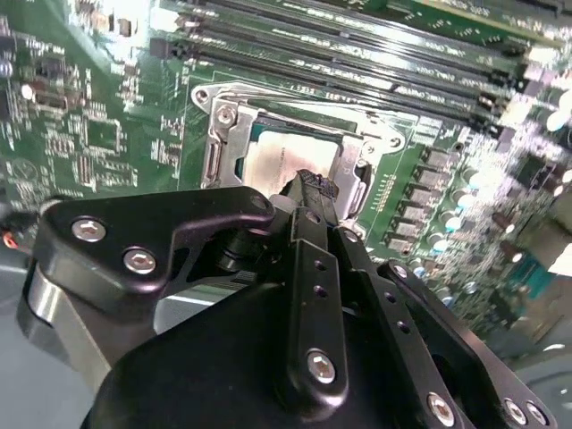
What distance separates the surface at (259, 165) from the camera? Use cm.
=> The distance from the camera to the surface at (259, 165) is 17.1 centimeters.
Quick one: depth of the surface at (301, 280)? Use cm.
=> The surface at (301, 280) lies at roughly 8.3 centimeters from the camera.
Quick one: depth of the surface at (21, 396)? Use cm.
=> The distance between the lens and the surface at (21, 396) is 24.9 centimeters.
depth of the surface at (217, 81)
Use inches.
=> Along the camera's viewing axis, the surface at (217, 81) is 6.2 inches out.
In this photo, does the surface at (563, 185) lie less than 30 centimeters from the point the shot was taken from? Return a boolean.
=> true
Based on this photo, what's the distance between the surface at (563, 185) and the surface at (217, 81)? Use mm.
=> The segment joining the surface at (563, 185) and the surface at (217, 81) has a length of 178 millimeters.
